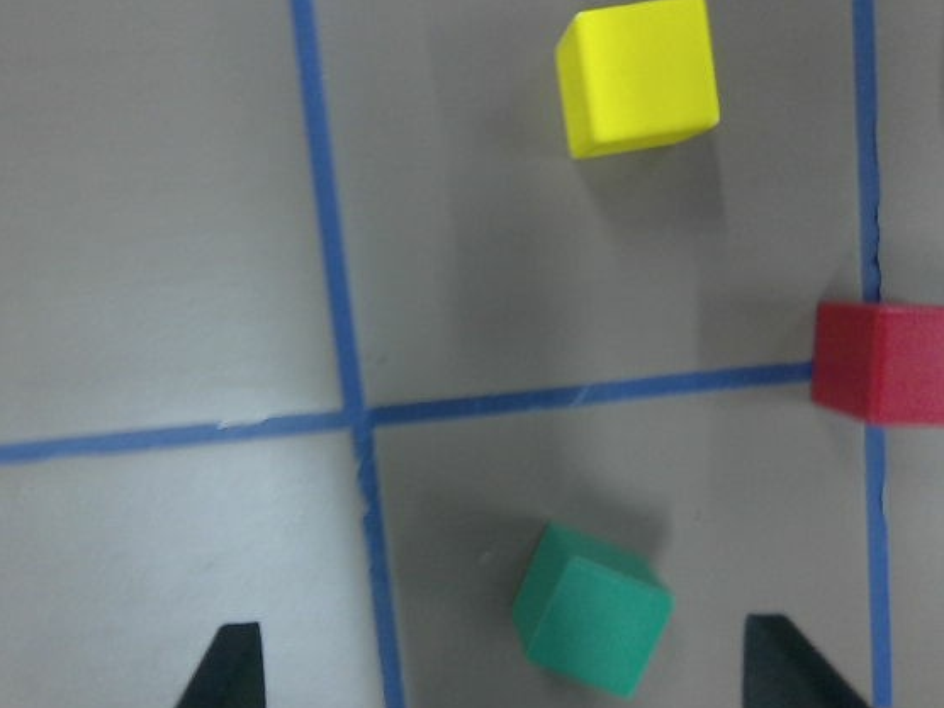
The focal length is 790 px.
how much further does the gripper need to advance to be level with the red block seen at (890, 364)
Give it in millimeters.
159 millimeters.
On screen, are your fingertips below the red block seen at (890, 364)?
Yes.
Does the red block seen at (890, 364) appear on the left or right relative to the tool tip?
Right.
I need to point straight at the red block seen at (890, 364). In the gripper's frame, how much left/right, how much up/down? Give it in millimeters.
167 millimeters right and 36 millimeters up.
